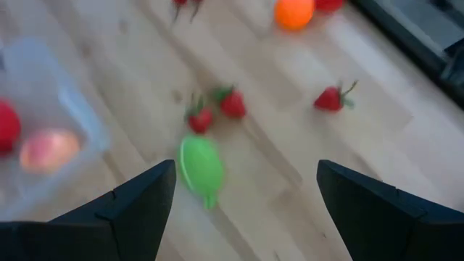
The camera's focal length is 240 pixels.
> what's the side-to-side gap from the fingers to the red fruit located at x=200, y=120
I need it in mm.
Left: 47 mm.
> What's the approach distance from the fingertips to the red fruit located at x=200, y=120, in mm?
173 mm.
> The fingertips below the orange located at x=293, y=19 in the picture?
Yes.
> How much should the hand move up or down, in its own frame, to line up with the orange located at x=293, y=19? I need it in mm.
Up: 83 mm.
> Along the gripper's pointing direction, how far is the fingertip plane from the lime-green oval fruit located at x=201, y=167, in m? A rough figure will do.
0.13 m.
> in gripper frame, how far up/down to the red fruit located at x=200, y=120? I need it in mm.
Down: 34 mm.
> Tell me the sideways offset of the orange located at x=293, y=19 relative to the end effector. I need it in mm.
Right: 72 mm.
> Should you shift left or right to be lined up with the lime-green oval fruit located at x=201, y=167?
Left.
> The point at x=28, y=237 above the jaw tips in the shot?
No.
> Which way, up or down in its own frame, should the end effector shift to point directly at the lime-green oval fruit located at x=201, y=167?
Down.
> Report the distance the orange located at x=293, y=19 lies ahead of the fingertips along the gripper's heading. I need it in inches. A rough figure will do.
10 in.
